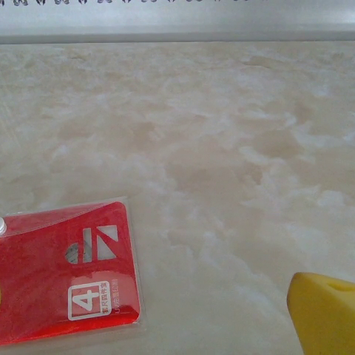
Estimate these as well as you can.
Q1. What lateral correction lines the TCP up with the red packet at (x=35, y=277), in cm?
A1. 6.0 cm to the left

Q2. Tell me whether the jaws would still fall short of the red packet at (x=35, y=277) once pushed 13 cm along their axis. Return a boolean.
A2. false

